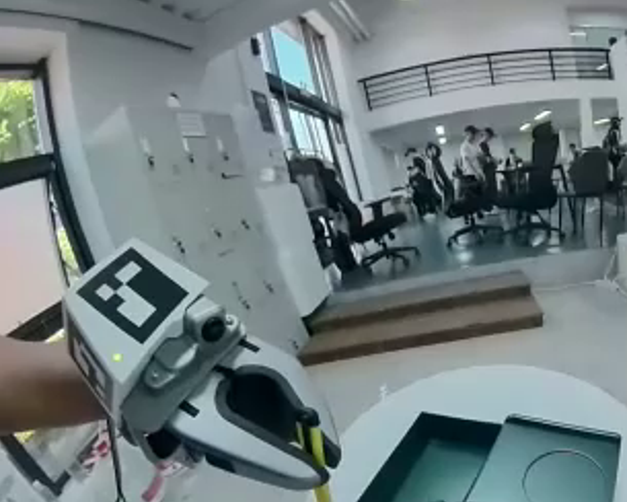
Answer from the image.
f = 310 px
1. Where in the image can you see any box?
428,461
